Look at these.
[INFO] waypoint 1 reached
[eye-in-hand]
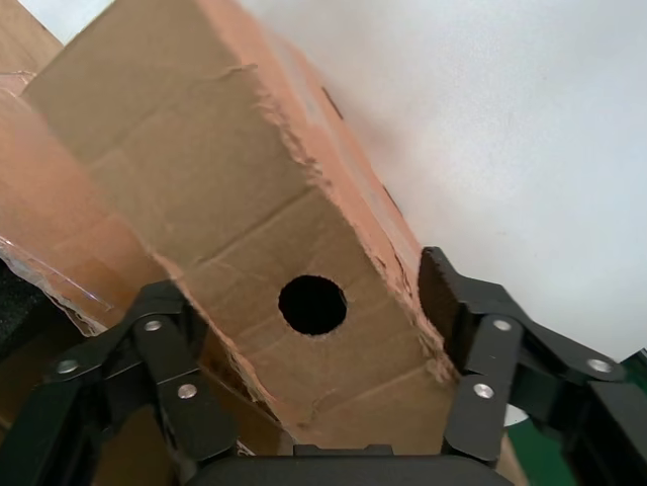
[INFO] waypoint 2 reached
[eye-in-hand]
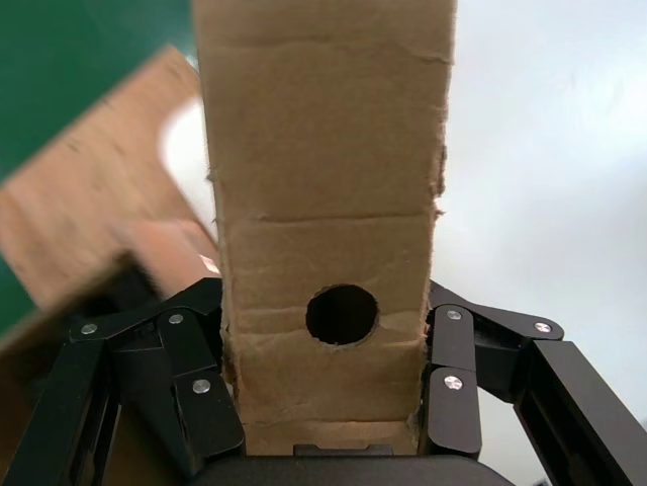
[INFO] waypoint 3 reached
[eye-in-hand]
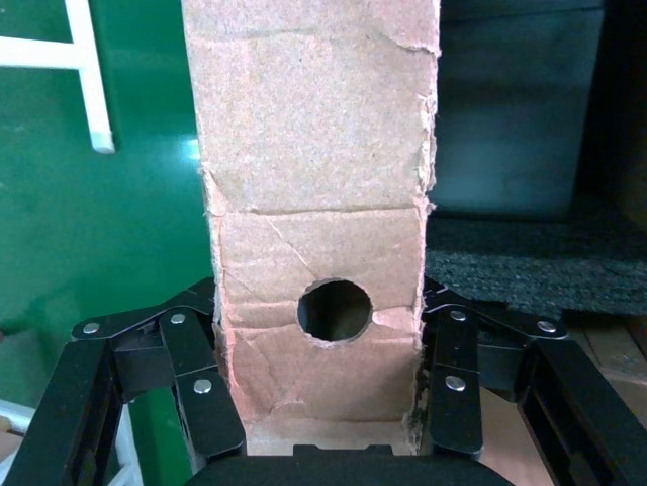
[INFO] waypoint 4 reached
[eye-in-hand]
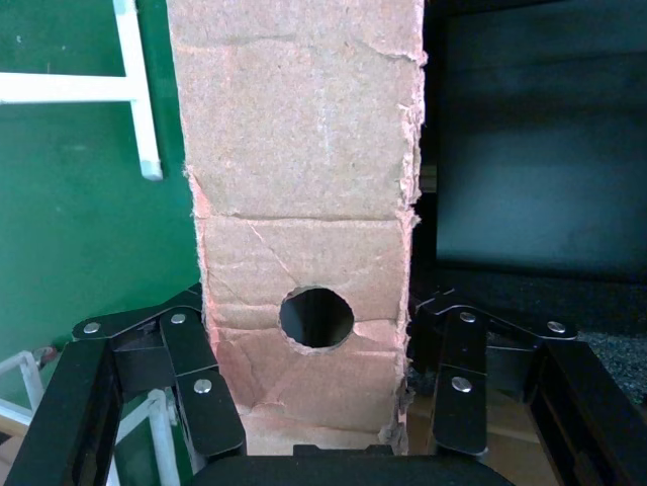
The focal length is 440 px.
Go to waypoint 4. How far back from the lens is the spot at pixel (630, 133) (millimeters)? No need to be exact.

Approx. 333 millimetres

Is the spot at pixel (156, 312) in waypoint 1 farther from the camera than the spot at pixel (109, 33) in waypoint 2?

No

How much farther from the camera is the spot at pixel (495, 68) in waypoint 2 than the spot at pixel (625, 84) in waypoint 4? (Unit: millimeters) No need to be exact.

160 millimetres

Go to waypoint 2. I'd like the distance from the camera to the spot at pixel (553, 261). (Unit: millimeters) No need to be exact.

Approx. 503 millimetres

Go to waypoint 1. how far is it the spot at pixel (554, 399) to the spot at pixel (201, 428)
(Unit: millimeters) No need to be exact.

Approx. 84 millimetres

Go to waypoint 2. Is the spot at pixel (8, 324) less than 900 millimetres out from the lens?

Yes

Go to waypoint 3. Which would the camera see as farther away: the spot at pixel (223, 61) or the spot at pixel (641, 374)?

The spot at pixel (641, 374)

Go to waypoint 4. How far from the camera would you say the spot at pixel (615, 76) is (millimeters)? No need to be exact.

Approx. 323 millimetres

